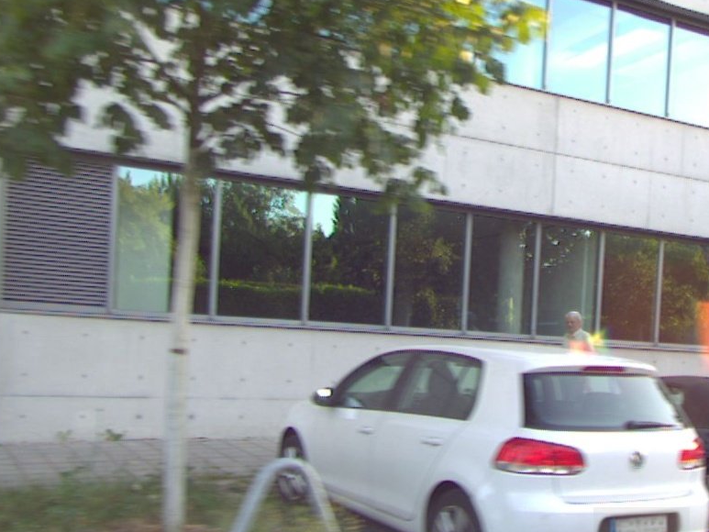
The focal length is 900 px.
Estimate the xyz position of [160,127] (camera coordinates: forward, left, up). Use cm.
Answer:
(532, 109, 74)

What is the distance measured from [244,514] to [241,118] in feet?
9.84

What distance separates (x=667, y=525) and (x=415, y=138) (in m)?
2.67

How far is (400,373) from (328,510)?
168 cm

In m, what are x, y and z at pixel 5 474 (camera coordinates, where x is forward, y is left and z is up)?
(7.88, 3.00, -1.74)

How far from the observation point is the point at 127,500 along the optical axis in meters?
6.89

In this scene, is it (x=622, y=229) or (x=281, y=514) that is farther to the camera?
(x=622, y=229)

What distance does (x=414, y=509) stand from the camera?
18.8ft

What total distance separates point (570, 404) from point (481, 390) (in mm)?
552

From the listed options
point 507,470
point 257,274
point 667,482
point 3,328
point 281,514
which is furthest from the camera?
point 257,274

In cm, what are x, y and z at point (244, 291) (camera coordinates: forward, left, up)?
(3112, 371, -86)

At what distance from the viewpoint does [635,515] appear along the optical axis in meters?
5.04

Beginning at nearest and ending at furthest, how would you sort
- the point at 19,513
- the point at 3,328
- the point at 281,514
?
1. the point at 19,513
2. the point at 281,514
3. the point at 3,328

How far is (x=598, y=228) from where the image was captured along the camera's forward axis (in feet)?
46.8

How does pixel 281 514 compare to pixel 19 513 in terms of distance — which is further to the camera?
pixel 281 514

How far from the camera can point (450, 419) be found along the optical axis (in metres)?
5.58

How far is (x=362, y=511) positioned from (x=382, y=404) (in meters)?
0.81

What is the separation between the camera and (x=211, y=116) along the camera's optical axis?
5419 mm

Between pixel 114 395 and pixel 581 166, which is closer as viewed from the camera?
pixel 114 395

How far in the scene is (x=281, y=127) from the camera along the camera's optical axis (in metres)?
5.79

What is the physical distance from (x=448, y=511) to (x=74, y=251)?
6.96 metres

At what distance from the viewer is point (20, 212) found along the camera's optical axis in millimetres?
10645

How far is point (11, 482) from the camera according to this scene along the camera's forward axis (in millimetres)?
7356
